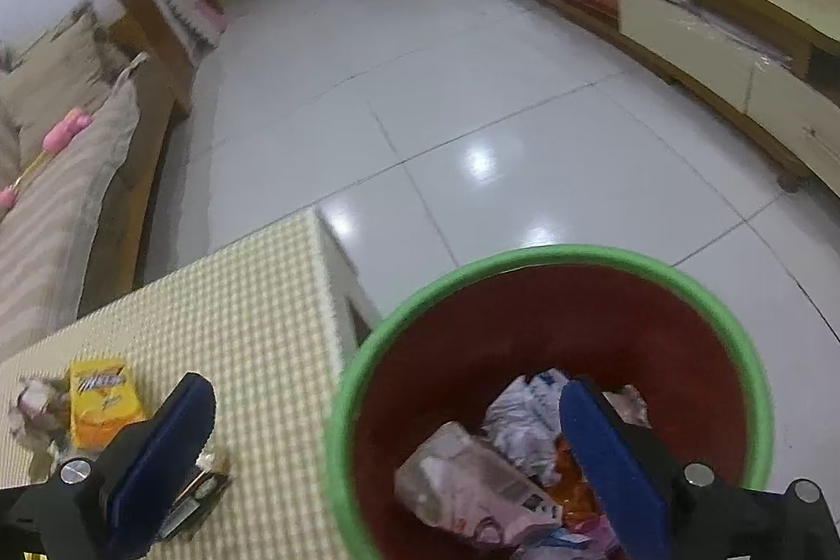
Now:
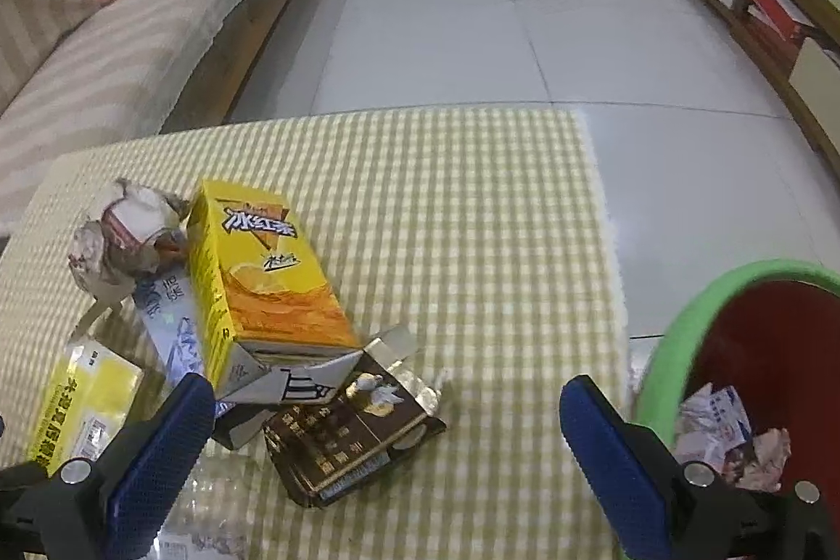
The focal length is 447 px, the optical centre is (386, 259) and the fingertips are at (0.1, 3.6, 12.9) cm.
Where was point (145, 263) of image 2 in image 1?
[51, 423]
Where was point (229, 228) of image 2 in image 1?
[82, 390]
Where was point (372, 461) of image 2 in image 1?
[186, 508]
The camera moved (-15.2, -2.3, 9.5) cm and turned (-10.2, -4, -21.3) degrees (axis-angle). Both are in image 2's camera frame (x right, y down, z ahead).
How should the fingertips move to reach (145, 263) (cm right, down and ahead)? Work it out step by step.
Match in image 1: (51, 423)
Lens distortion: too large to triangulate
Depth: about 19.5 cm
Right of the camera: about -11.8 cm
Down from the camera: about 0.2 cm
From the fingertips = (right, down, depth) - fingertips = (-11.8, 0.2, 19.5) - (0.1, 3.6, 12.9) = (-11.9, -3.4, 6.6) cm
Would the fingertips close on that exact spot? no
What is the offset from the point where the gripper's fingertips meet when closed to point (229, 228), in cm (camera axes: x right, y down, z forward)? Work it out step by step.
Match in image 1: (82, 390)
Lens distortion: too large to triangulate
Depth: about 19.9 cm
Right of the camera: about -7.3 cm
Down from the camera: about -1.4 cm
From the fingertips = (right, down, depth) - fingertips = (-7.3, -1.4, 19.9) - (0.1, 3.6, 12.9) = (-7.4, -5.0, 7.0) cm
Would the fingertips close on that exact spot? no
